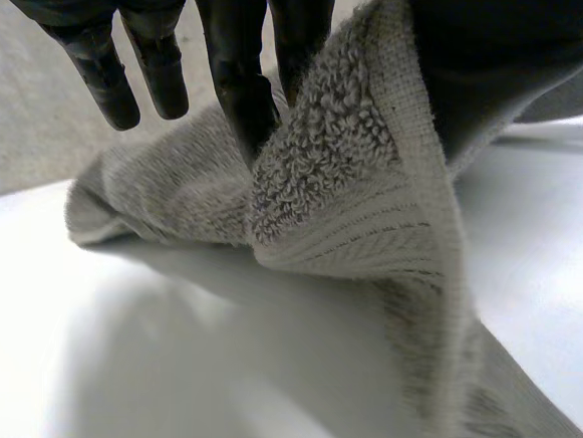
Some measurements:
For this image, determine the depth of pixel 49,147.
Roughly 56.1cm.

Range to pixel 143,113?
Roughly 62.1cm.

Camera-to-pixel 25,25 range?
Roughly 51.7cm.

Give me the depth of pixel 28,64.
Roughly 52.8cm.

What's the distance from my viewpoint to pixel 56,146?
Roughly 56.5cm.

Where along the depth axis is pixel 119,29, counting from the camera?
Roughly 57.7cm.

